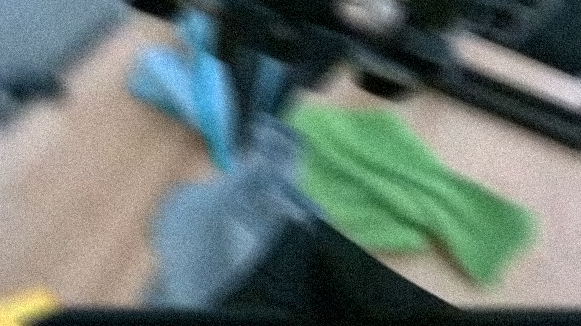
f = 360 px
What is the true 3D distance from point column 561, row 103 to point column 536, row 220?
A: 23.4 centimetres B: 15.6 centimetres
A: 23.4 centimetres
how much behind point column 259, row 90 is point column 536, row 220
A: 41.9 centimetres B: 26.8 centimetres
B: 26.8 centimetres
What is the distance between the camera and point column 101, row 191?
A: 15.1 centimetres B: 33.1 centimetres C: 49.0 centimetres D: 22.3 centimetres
B: 33.1 centimetres
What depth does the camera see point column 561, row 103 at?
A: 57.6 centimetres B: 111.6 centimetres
A: 57.6 centimetres
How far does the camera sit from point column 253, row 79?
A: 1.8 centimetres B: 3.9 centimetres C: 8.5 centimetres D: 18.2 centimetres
D: 18.2 centimetres
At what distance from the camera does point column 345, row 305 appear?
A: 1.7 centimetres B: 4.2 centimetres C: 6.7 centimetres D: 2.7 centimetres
C: 6.7 centimetres
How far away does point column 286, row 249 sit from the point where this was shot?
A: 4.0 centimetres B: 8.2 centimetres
B: 8.2 centimetres
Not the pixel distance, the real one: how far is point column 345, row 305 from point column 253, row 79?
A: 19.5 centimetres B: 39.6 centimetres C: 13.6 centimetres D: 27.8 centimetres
C: 13.6 centimetres
